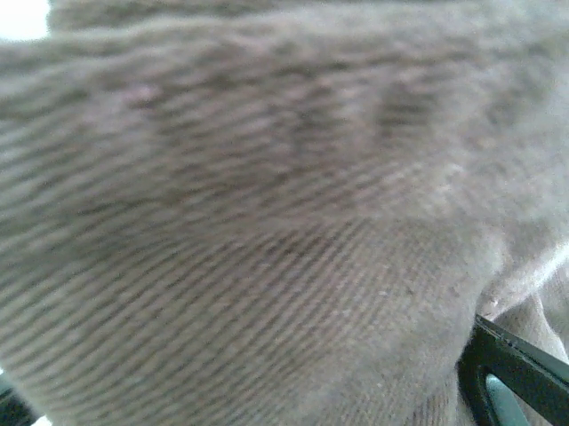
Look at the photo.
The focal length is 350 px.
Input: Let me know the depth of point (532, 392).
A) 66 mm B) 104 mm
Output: A
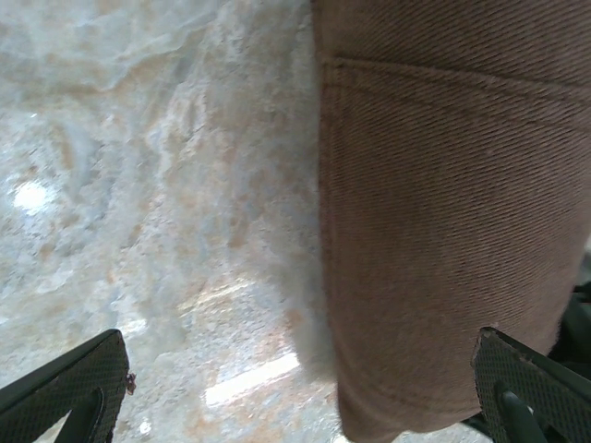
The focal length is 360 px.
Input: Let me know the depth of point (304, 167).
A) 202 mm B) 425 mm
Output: A
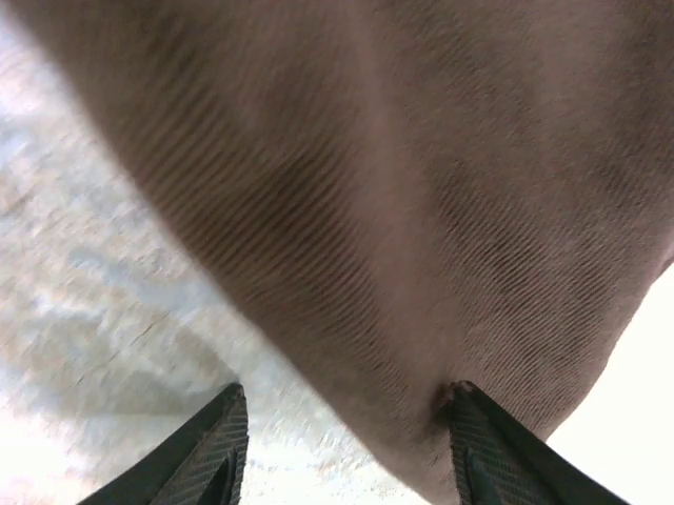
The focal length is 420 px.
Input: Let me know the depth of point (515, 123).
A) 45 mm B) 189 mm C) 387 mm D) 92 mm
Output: D
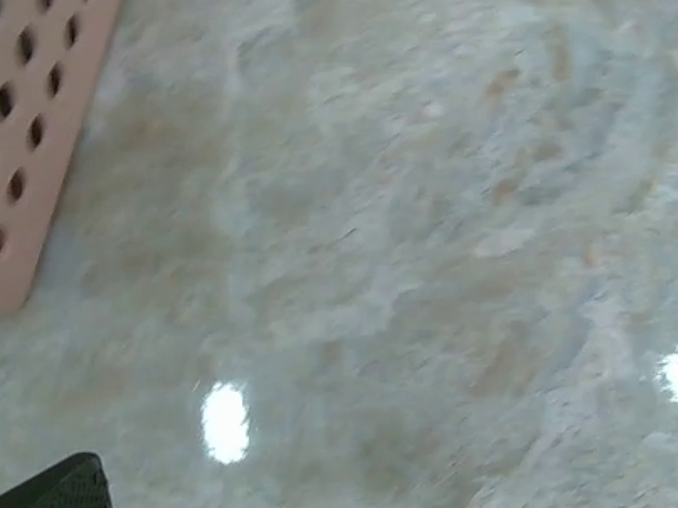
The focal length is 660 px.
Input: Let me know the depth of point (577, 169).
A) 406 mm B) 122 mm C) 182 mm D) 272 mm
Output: C
